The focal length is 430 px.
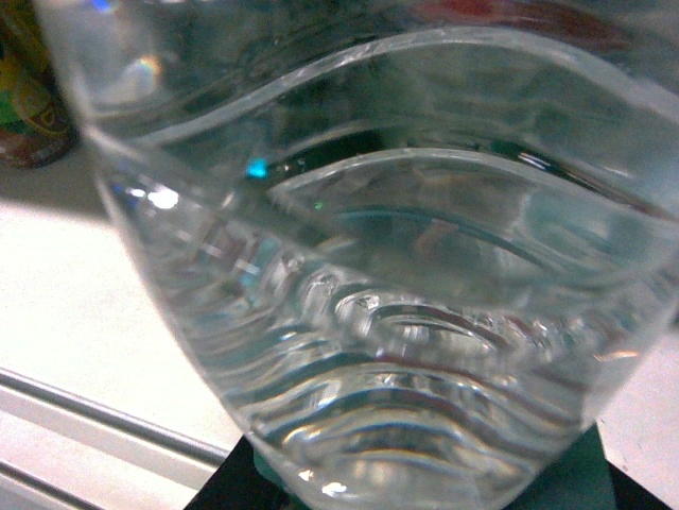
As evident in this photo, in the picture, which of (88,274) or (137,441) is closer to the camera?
(137,441)

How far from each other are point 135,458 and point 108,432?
0.059ft

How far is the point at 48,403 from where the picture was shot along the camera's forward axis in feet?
0.721

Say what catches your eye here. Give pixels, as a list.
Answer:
- bottle (393, 265)

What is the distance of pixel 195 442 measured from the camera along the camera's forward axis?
0.632 feet

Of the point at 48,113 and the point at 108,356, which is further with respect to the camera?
the point at 48,113

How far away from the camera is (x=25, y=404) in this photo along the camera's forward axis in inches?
8.71

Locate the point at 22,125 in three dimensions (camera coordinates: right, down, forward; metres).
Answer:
(-0.245, -0.105, 0.319)

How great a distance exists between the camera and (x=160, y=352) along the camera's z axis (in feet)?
0.731

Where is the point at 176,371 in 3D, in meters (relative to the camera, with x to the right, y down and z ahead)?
(-0.086, 0.055, 0.215)

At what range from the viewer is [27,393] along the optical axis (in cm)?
22.5

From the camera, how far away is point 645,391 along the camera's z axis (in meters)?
0.178

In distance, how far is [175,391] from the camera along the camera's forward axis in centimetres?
20.8

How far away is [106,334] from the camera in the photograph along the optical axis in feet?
0.770

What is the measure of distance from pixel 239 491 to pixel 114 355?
0.198m

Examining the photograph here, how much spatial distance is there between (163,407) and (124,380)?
2.9cm

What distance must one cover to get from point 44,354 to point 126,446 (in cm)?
7.7

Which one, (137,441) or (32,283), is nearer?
(137,441)
